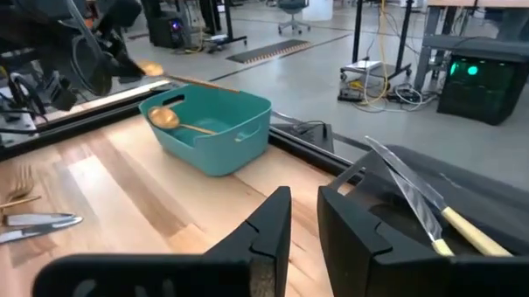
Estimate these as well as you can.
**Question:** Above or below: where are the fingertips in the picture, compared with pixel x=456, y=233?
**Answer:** Above.

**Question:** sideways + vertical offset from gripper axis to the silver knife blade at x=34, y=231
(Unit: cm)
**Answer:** Left by 31.7 centimeters and down by 16.4 centimeters.

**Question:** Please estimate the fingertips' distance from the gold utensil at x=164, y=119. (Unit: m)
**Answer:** 0.425 meters.

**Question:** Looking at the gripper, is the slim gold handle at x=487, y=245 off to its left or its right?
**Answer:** Right.

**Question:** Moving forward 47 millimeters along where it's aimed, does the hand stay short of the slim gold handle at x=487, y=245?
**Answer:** Yes.

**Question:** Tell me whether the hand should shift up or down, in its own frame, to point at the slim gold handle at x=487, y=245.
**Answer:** Down.

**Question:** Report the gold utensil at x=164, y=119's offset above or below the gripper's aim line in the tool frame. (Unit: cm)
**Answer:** Down by 6.5 centimeters.

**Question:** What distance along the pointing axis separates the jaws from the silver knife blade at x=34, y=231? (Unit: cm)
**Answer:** 19.4 centimeters.

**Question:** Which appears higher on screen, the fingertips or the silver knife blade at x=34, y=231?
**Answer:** The fingertips.

